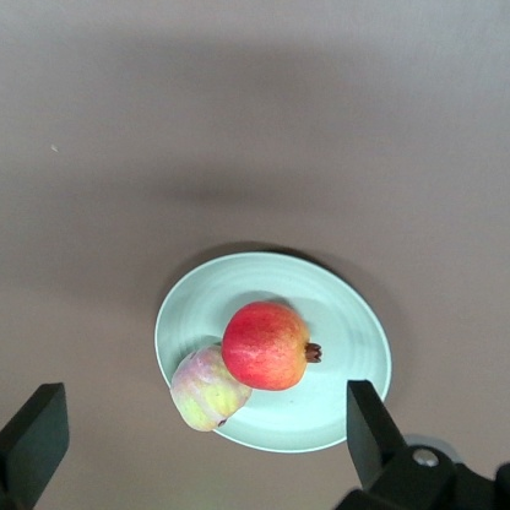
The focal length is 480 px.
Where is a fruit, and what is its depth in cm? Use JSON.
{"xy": [266, 347], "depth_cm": 37.6}
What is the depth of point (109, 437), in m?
0.578
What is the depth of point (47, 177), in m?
0.466
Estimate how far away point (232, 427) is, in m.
0.501
